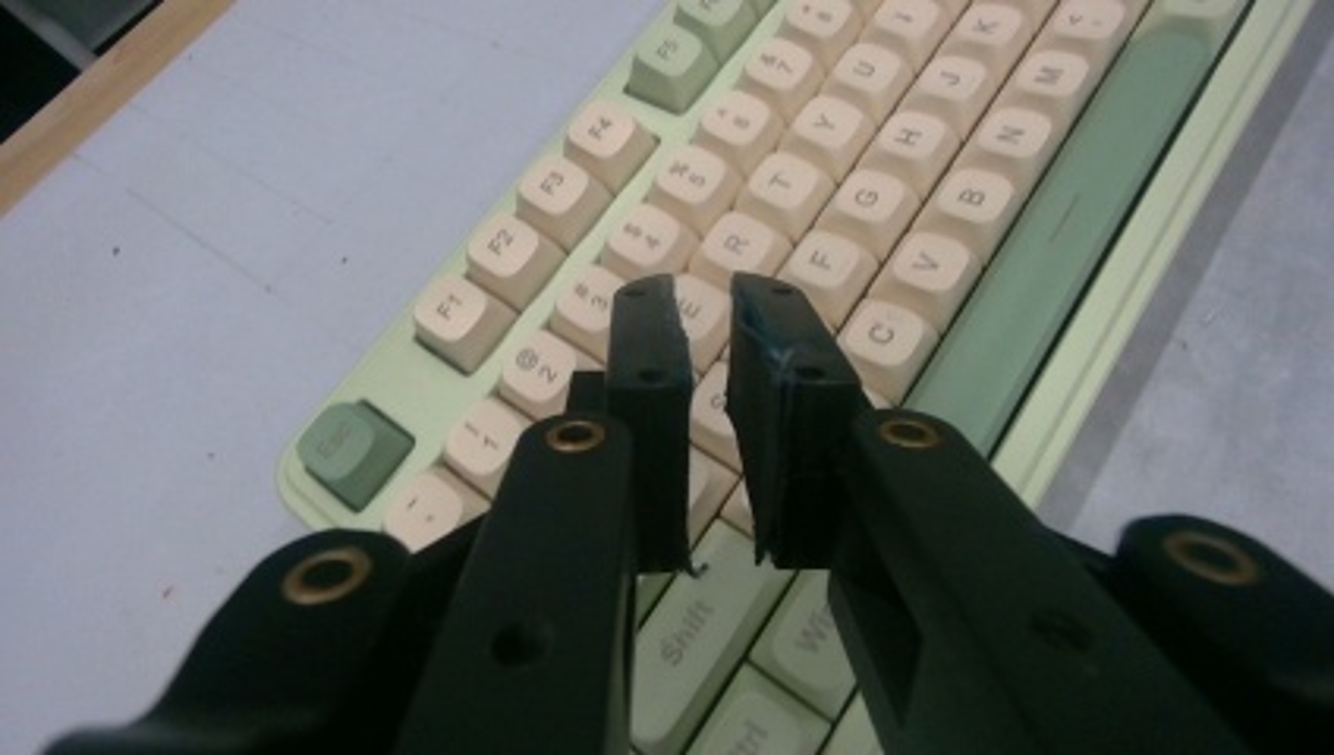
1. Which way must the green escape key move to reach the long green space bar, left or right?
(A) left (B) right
B
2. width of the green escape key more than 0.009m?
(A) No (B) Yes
B
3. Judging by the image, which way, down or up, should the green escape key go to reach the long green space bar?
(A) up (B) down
A
